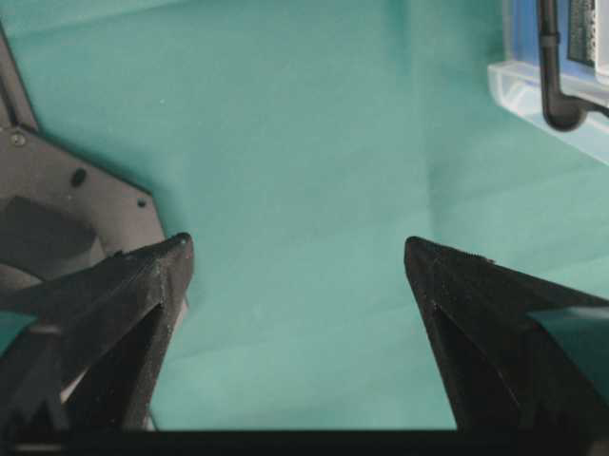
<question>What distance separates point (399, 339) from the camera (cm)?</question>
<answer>~47.2 centimeters.</answer>
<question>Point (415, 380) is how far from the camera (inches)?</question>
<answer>~19.3 inches.</answer>
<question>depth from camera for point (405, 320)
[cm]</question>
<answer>~46.6 centimeters.</answer>
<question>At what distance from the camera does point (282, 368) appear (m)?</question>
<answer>~0.468 meters.</answer>
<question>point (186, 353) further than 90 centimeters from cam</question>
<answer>Nope.</answer>
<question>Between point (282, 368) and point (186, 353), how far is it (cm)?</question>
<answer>~7.5 centimeters.</answer>
